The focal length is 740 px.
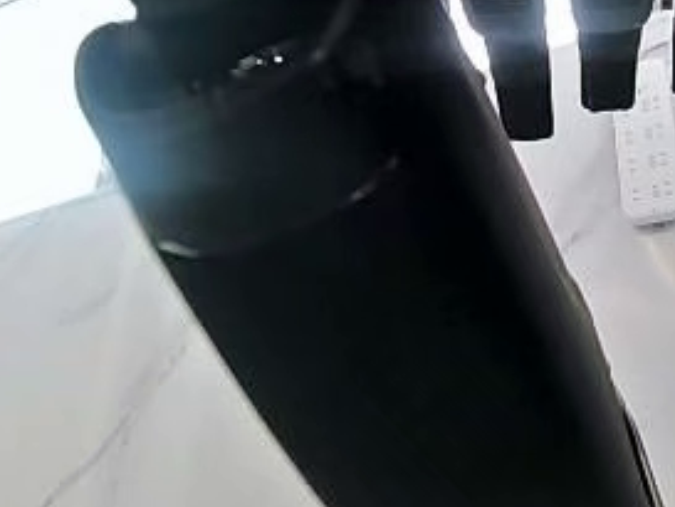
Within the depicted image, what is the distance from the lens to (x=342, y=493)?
6.7 centimetres

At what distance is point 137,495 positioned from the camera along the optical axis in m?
0.939

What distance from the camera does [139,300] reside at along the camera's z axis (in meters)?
1.069

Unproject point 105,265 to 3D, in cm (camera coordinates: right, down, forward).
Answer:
(-30.6, 1.3, 113.7)

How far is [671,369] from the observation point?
658 mm

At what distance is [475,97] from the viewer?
0.059 m

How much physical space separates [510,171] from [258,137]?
0.067 feet

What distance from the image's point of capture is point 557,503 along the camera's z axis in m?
0.064

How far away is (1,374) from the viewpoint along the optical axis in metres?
1.173

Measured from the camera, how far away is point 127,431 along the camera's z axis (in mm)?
988

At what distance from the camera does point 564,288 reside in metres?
0.063

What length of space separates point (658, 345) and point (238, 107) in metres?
0.699

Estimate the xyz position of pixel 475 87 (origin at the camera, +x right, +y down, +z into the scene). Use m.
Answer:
(0.011, -0.014, 0.060)

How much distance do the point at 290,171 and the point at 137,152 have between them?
1.1 centimetres

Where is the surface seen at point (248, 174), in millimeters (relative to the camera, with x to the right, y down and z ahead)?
(-6, -6, 56)
